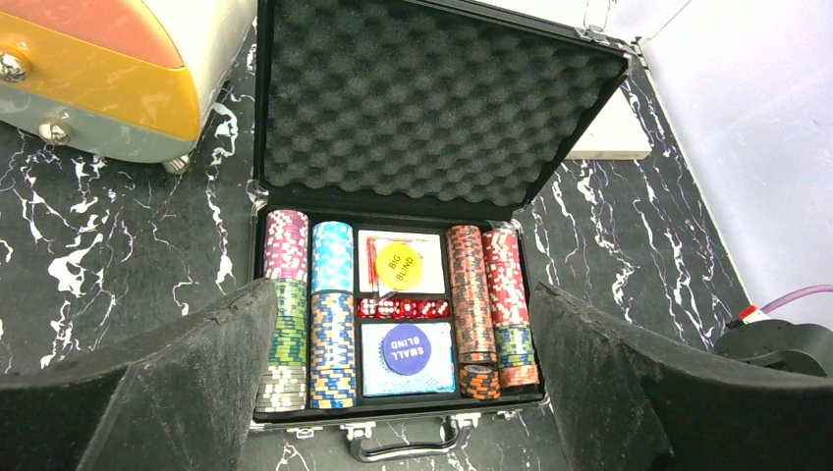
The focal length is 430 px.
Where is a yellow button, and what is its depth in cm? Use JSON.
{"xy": [397, 259], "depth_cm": 42.8}
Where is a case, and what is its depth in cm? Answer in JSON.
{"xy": [429, 100], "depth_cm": 36.1}
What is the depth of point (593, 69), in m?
0.355
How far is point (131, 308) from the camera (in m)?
0.368
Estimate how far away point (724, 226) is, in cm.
67.6
